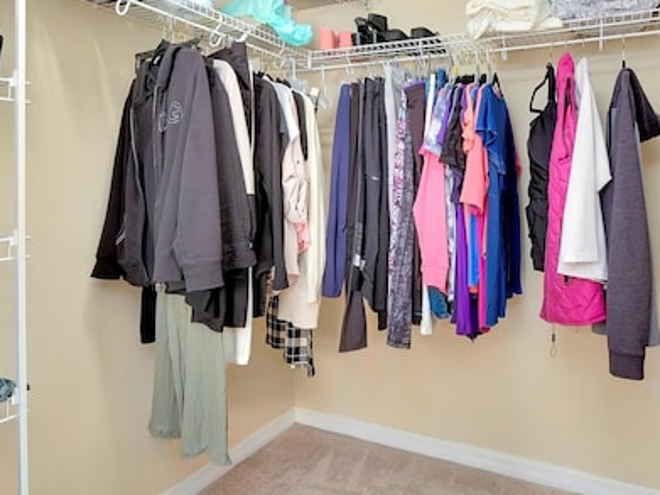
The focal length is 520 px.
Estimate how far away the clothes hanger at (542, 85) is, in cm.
186.0
